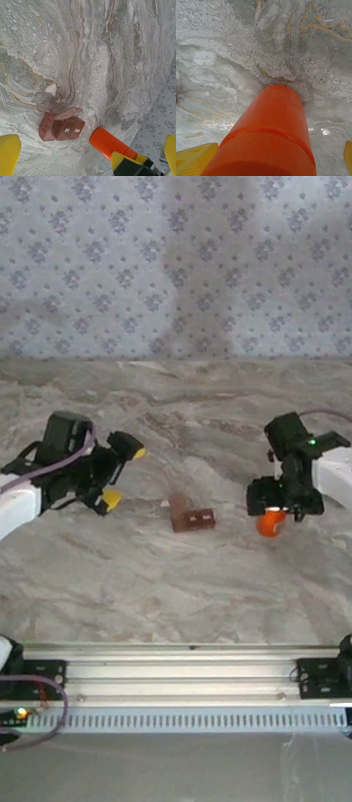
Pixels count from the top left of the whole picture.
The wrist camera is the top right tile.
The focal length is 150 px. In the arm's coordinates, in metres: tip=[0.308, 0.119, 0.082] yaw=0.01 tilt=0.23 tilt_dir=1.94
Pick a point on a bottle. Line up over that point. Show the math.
Bottle: pixel (272, 131)
Going straight down, the gripper lands at: (286, 110)
Offset right in the picture ≈ -0.003 m
Offset up in the picture ≈ 0.022 m, after correcting for the viewing angle (in raw pixels, the point is below the landing spot)
Picture right, in the arm's axes = (cos(yaw), sin(yaw)) = (cos(0.01), sin(0.01)) = (1.000, 0.010)
Picture up, in the arm's axes = (-sin(yaw), cos(yaw)) = (-0.010, 1.000)
Move = offset right × picture right + offset up × picture up = -0.003 × (1.000, 0.010) + 0.022 × (-0.010, 1.000) = (-0.003, 0.022) m
Target = tip + move = (0.308, 0.119) + (-0.003, 0.022) = (0.305, 0.141) m
Length of the move = √((-0.003)² + 0.022²) = 0.022 m
Lined up to begin with (within 0.02 m)? 0.022 ≥ 0.02, so no
